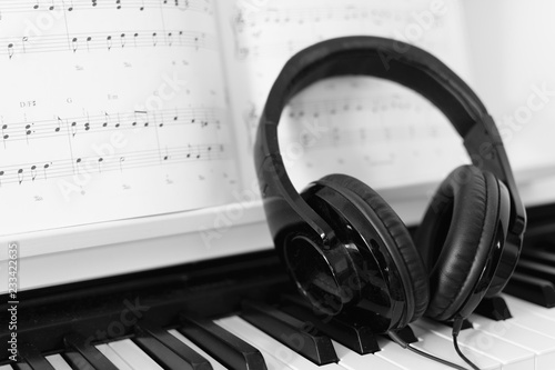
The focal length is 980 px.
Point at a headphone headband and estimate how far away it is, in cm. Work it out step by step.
Location: (385, 68)
Endpoints: (256, 135), (483, 106)
Apparent span = √((483 − 256)² + (135 − 106)²) = 229 px
Real span ≈ 14.9 cm
Depth = focal length × real span ÷ apparent span = 980 × 14.9 ÷ 229 = 63.8 cm
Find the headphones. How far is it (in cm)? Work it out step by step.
Location: (365, 226)
Endpoints: (310, 48), (454, 319)
Apparent span = √((454 − 310)² + (319 − 48)²) = 307 px
Real span ≈ 17.5 cm
Depth = focal length × real span ÷ apparent span = 980 × 17.5 ÷ 307 = 55.9 cm
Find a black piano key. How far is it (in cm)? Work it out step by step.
Location: (337, 329)
Endpoints: (283, 305), (379, 347)
Apparent span = √((379 − 283)² + (347 − 305)²) = 105 px
Real span ≈ 6.2 cm
Depth = focal length × real span ÷ apparent span = 980 × 6.2 ÷ 105 = 57.9 cm
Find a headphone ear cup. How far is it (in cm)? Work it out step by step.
Location: (457, 238)
Endpoints: (440, 320), (473, 166)
Apparent span = √((473 − 440)² + (320 − 166)²) = 157 px
Real span ≈ 9.0 cm
Depth = focal length × real span ÷ apparent span = 980 × 9.0 ÷ 157 = 56.2 cm
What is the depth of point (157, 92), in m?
0.62
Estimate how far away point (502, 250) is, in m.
0.55
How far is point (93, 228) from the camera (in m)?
0.58
